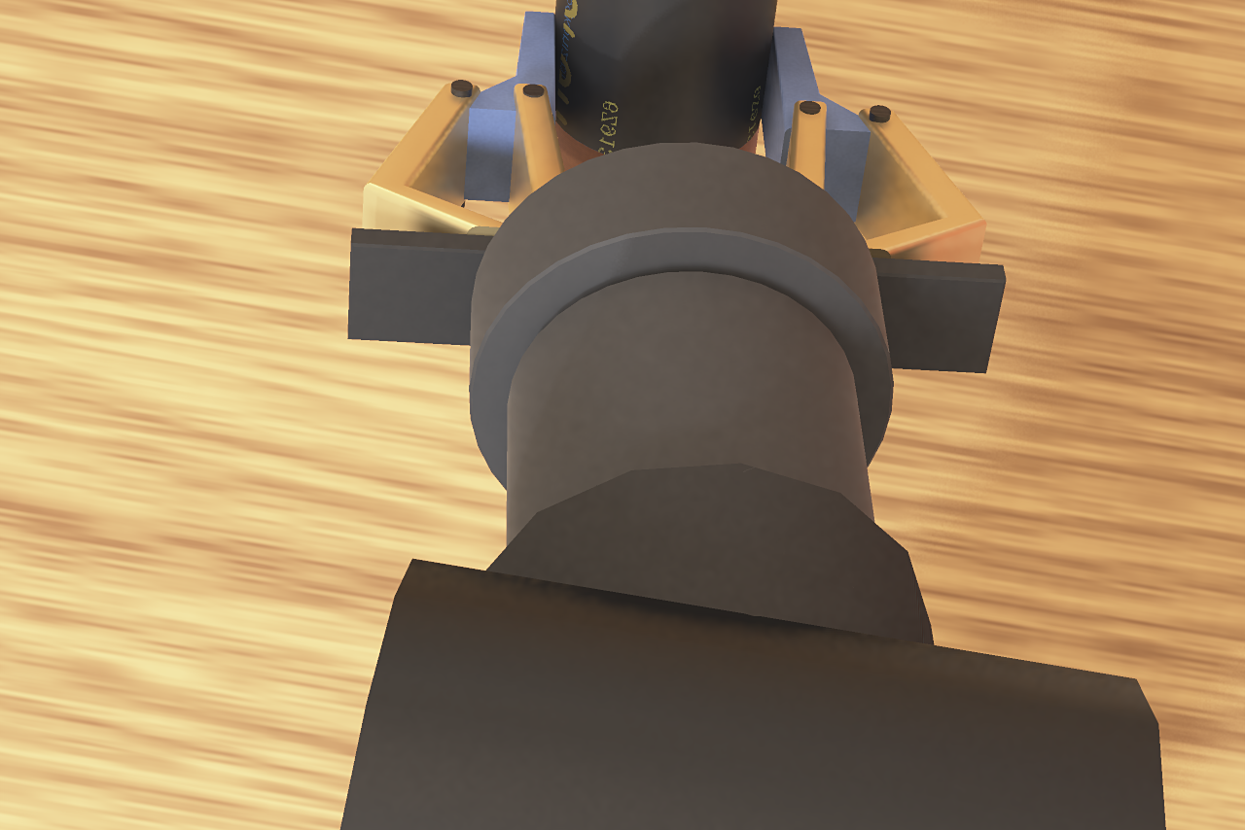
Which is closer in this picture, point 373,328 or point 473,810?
point 473,810

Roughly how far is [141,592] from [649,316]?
0.333 meters

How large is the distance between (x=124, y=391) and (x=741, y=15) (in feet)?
0.894

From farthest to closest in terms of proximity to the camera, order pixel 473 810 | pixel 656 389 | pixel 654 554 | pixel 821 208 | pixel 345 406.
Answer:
pixel 345 406
pixel 821 208
pixel 656 389
pixel 654 554
pixel 473 810

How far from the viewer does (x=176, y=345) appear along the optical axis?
2.632ft

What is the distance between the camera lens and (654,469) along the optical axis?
0.462 metres

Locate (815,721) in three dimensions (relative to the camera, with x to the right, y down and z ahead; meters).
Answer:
(0.028, 0.044, 0.402)

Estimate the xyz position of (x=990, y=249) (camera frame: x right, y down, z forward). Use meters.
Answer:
(0.105, -0.047, 0.803)

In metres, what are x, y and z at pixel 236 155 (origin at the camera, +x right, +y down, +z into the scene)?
(-0.110, -0.074, 0.805)

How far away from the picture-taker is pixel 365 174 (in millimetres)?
804

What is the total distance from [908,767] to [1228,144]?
0.447 m

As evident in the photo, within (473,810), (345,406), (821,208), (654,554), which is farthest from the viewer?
(345,406)

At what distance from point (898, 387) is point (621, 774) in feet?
1.385

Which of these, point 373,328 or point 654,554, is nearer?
point 654,554

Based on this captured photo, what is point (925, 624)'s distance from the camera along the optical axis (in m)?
0.474

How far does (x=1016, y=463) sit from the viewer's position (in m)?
0.801

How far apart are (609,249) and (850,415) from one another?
5.3 centimetres

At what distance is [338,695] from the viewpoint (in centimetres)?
79.8

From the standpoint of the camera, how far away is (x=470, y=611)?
1.349 feet

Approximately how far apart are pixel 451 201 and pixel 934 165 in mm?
101

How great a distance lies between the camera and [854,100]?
805mm

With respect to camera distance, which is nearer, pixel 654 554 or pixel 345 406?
pixel 654 554

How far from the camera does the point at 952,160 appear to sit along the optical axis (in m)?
0.804
